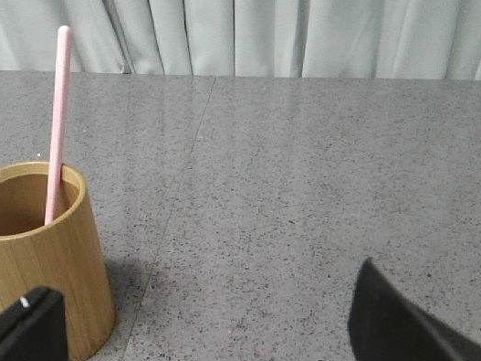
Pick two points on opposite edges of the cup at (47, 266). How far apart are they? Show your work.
Actual size ≈ 14.9 cm
Edges: (3, 167), (88, 357)
Size in pixels = √((88 − 3)² + (357 − 167)²) = 208 px
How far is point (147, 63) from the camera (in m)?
0.755
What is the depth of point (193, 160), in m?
0.545
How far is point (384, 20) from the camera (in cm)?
66.9
